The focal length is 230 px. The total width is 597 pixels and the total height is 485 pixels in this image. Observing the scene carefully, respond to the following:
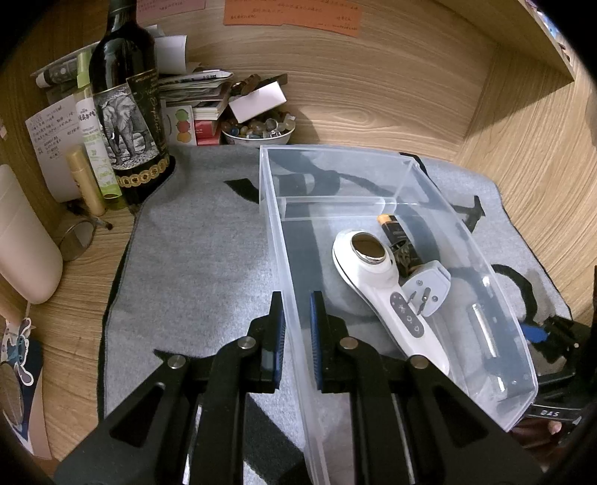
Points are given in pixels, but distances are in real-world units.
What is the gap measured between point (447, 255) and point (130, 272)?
0.29m

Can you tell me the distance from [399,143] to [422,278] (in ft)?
1.19

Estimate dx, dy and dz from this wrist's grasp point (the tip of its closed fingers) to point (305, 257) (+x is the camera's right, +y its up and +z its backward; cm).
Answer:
(0.7, 2.1, -7.8)

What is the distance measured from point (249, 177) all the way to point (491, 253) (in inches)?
13.98

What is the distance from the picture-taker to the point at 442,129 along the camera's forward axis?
0.39 m

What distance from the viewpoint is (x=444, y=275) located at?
156mm

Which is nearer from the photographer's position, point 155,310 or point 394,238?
point 155,310

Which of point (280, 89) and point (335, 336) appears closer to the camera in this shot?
point (335, 336)

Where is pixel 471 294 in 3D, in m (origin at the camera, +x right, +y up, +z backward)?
(0.143, -0.044, -0.148)

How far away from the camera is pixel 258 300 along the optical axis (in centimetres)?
17.7

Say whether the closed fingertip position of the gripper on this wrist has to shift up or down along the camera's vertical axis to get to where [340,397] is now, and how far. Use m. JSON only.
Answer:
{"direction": "down", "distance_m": 0.074}

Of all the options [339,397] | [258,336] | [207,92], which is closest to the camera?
[258,336]

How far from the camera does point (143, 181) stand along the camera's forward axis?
0.19 m

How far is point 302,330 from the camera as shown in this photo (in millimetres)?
162

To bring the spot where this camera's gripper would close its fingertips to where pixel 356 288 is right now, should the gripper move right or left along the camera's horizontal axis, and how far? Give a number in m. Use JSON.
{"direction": "right", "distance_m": 0.044}

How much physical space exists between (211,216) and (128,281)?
10.9cm

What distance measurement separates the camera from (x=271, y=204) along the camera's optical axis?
0.462 ft

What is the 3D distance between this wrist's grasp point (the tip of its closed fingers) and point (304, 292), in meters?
0.06

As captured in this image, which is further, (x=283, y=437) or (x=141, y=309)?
(x=141, y=309)

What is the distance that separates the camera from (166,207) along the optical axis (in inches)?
8.58

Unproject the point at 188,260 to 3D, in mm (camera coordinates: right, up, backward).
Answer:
(-100, -17, -191)

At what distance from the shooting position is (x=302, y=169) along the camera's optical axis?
203 mm

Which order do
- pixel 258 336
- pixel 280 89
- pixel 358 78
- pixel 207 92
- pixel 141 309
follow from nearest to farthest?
pixel 258 336 → pixel 141 309 → pixel 207 92 → pixel 280 89 → pixel 358 78

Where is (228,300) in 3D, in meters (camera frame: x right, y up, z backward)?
(-0.056, -0.047, -0.173)

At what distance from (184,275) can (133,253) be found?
0.07 metres

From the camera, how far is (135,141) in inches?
6.28

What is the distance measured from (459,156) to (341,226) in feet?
1.44
